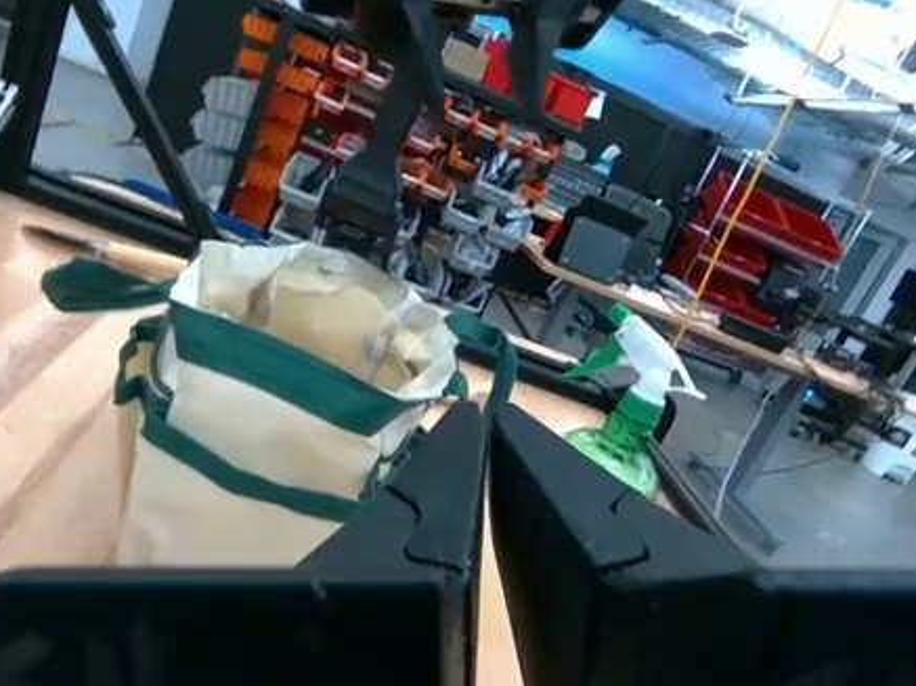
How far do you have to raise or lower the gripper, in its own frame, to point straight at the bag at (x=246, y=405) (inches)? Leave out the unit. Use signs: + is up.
-2.5
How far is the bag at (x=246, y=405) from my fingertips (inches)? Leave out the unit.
6.1
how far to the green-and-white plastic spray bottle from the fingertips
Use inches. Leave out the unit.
16.1
